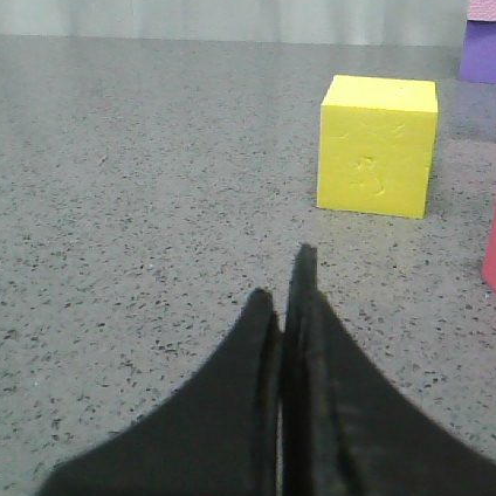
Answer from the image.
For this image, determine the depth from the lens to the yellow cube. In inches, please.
11.9
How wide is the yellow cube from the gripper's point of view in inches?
2.4
